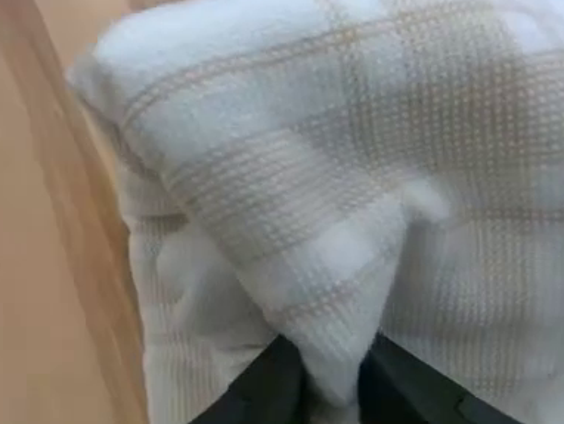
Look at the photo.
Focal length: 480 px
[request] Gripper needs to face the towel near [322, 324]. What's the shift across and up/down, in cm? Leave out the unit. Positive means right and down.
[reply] (-0.4, -1.3)
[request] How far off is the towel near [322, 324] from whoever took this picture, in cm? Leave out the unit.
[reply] 9.2
